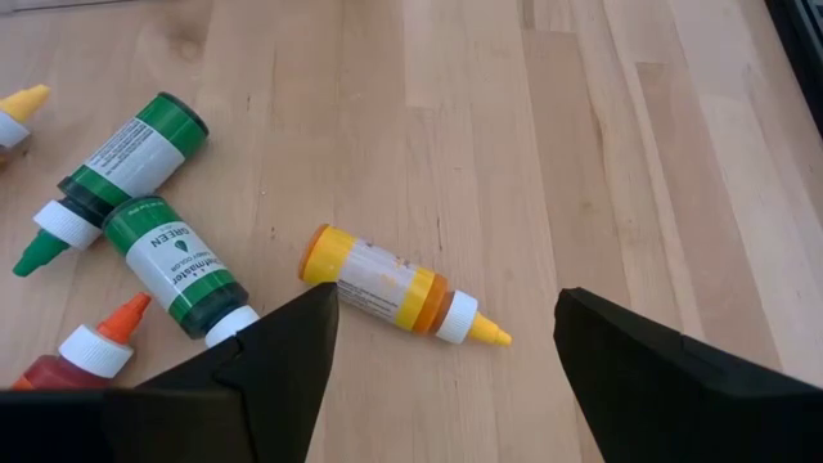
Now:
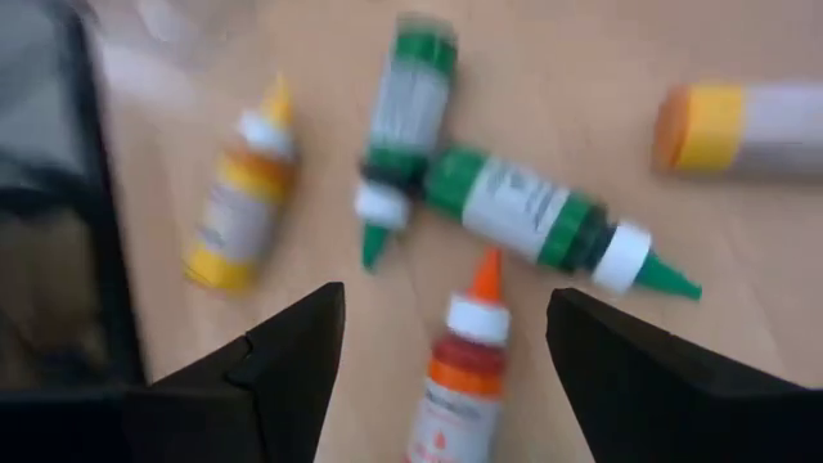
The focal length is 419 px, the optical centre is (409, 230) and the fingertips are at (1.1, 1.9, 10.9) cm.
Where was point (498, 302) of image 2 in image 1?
[124, 339]
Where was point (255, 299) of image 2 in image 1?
out of view
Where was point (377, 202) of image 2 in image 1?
[61, 217]
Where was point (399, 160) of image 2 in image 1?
[100, 188]
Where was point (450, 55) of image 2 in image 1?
[197, 134]
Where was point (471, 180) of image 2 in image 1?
[147, 227]
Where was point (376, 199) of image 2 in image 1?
[61, 214]
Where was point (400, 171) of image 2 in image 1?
[100, 198]
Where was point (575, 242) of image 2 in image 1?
[200, 303]
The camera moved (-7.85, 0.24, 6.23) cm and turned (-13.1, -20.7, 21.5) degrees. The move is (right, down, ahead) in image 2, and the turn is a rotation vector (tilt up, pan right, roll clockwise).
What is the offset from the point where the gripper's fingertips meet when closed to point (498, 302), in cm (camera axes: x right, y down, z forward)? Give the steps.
In image 1: (124, 339)
Lens distortion: small
With the camera's turn undone = (124, 339) rotated by (13.1, 20.7, -21.5) degrees = (344, 288)
Shift in x = 344 - 498 = -154 px
Pixels from centre = 344 - 409 = -65 px
Depth = (focal length × move right - pixels from centre × move ahead) / shift = (419 × (-7.85) - (-65) × 6.23) / (-154) = (-3289.15 - (-404.95)) / (-154) = -2884.2 / (-154) = 18.7 cm
Right of the camera = (x - centre x) × depth / focal length = (498 - 409) × 18.7 / 419 = 4.0 cm
Down from the camera = (y - centre y) × depth / focal length = (302 - 230) × 18.7 / 419 = 3.2 cm
Offset = (right, down, depth) - fingertips = (4.0, 3.2, 18.7) - (1.1, 1.9, 10.9) = (2.9, 1.3, 7.8) cm
If I closed now, would that point be between the fingertips? no
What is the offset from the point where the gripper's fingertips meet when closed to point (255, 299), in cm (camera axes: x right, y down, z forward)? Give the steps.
In image 1: out of view, so can't triangulate
Estimated depth ≈ 24.5 cm
Right of the camera = (x - centre x) × depth / focal length = (255 - 409) × 24.5 / 419 = -9.0 cm
Down from the camera = (y - centre y) × depth / focal length = (299 - 230) × 24.5 / 419 = 4.0 cm
Offset = (right, down, depth) - fingertips = (-9.0, 4.0, 24.5) - (1.1, 1.9, 10.9) = (-10.1, 2.1, 13.6) cm
If I closed now, would that point be between the fingertips? no
